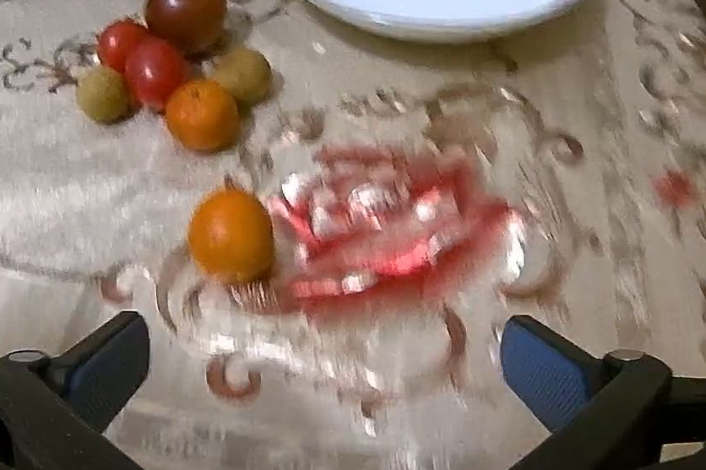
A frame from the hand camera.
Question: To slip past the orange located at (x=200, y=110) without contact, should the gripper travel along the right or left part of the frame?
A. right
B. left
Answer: A.

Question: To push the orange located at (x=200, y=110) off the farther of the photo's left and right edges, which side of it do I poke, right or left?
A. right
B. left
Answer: B.

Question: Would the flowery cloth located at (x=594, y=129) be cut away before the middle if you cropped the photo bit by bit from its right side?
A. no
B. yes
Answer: B.

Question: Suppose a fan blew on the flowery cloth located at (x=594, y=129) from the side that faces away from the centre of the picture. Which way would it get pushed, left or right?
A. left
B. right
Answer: A.

